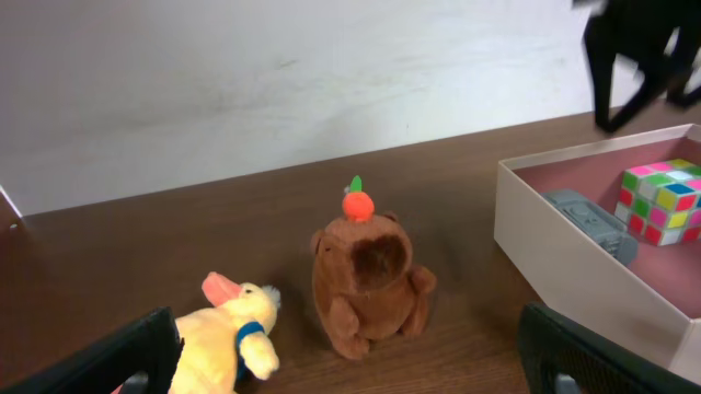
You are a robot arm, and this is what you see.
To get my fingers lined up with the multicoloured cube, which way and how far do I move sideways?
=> right 27.7cm
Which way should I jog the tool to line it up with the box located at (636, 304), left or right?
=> right
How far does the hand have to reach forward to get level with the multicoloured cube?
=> 21.1cm
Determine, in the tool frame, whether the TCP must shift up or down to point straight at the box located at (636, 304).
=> down
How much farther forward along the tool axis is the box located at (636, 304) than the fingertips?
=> 7.8cm
